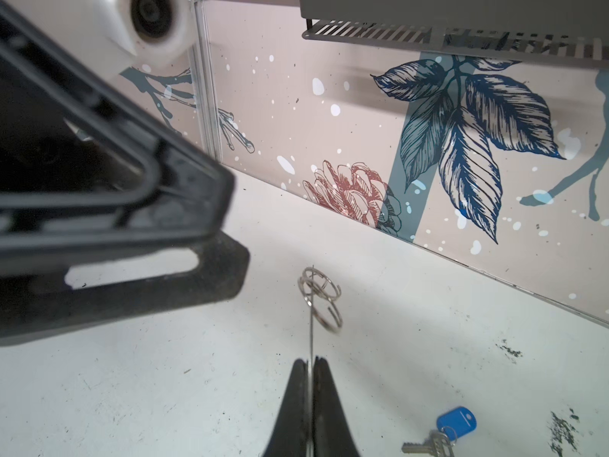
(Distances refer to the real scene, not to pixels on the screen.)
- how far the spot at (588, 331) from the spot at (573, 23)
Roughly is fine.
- ~16 inches
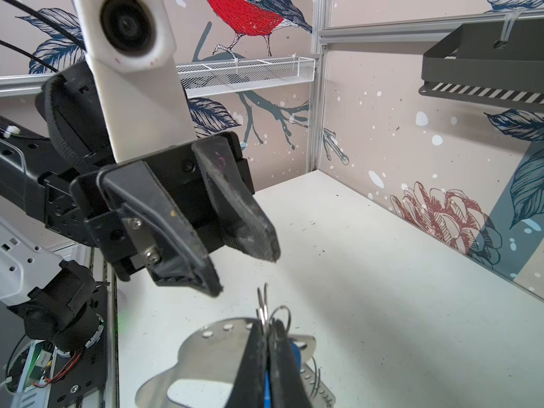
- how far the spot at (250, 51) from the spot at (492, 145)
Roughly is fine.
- ~24 inches
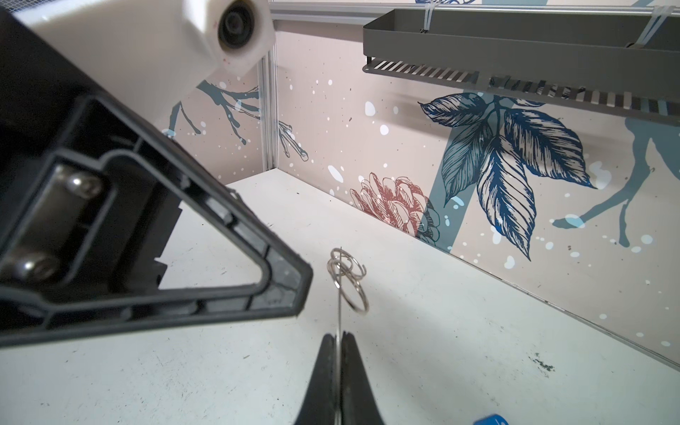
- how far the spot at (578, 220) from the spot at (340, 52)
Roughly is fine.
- ~23 inches
